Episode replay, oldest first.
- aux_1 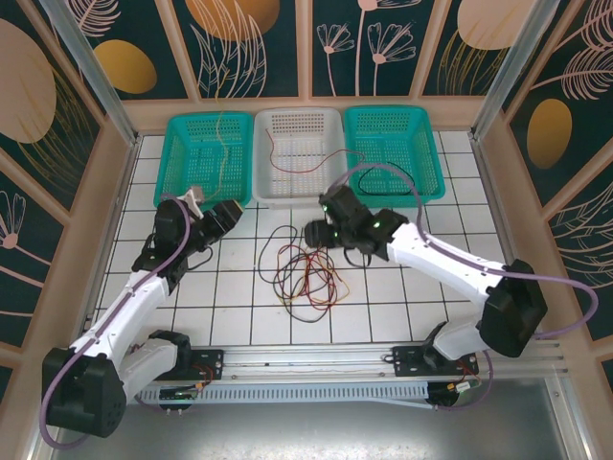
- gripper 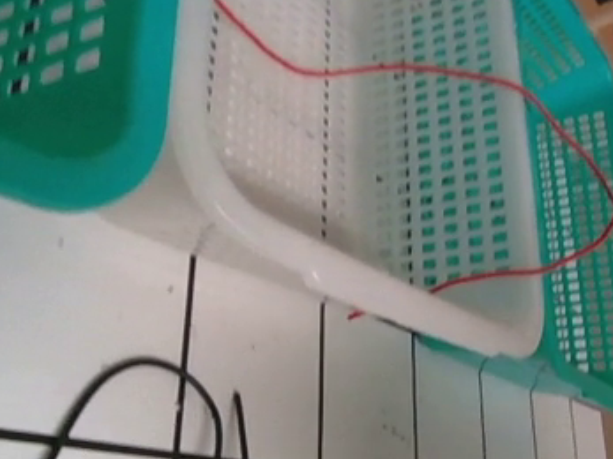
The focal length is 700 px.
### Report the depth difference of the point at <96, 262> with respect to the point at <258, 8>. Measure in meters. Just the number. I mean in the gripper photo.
-0.130

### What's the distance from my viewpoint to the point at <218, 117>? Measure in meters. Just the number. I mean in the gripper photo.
0.366

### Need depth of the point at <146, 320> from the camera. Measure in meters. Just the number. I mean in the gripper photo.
0.302

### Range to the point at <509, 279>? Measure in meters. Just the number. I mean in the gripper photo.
0.385

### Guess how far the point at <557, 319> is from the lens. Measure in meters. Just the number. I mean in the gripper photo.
0.620

